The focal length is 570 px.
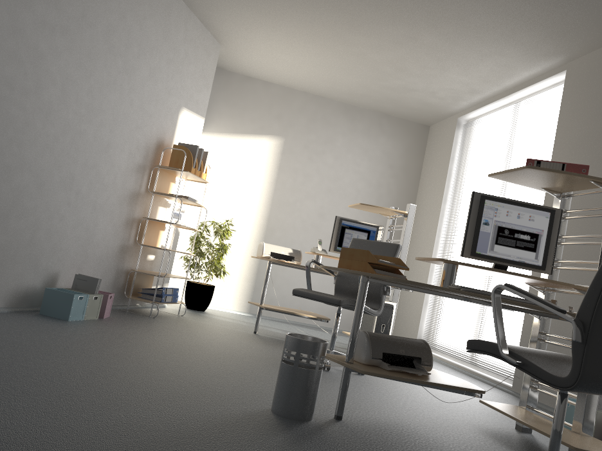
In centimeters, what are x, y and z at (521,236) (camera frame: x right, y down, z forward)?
(123, 6, 317)

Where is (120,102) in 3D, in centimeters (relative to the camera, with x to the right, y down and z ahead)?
(-152, -104, 482)

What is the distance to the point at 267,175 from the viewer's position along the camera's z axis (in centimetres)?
734

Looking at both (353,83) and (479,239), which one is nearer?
(479,239)

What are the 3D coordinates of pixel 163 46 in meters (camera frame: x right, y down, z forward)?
(-1.28, -1.66, 5.30)

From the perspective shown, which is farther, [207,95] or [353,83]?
[353,83]

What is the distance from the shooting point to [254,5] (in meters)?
5.28

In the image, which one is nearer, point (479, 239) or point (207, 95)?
point (479, 239)

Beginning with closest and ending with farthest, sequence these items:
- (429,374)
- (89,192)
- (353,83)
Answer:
1. (429,374)
2. (89,192)
3. (353,83)

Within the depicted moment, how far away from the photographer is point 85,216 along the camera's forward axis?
4623 mm

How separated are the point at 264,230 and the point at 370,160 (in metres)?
1.74

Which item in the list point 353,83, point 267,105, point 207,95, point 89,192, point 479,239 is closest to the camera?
point 479,239

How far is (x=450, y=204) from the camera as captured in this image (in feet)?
23.0

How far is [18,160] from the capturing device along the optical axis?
3.83 metres

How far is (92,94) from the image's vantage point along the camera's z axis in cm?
445

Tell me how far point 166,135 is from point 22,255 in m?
2.06

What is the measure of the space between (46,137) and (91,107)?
0.53 meters

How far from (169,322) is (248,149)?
294cm

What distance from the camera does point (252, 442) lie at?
2162mm

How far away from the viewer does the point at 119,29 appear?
4631 millimetres

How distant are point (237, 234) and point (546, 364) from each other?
540 centimetres

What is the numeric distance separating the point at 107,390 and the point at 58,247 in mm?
2208

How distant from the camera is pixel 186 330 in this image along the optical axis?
15.7 ft
